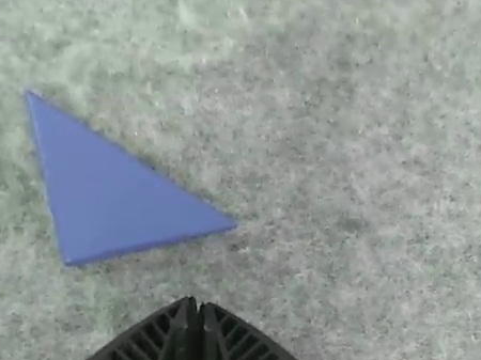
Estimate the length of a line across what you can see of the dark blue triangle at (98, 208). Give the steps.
Physical size ≈ 3.3 cm
Opposite edges: (64, 262), (132, 155)
Size in pixels = √((132 − 64)² + (262 − 155)²) = 127 px
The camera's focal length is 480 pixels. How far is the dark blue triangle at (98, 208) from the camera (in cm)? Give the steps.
Depth = focal length × physical size / size in pixels = 480 × 3.3 / 127 = 12.5 cm
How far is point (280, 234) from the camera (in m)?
0.146
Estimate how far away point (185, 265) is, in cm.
14.0
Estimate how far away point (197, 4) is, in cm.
14.7
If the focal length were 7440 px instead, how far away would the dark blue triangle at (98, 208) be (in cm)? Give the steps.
Depth = focal length × physical size / size in pixels = 7440 × 3.3 / 127 = 193.3 cm
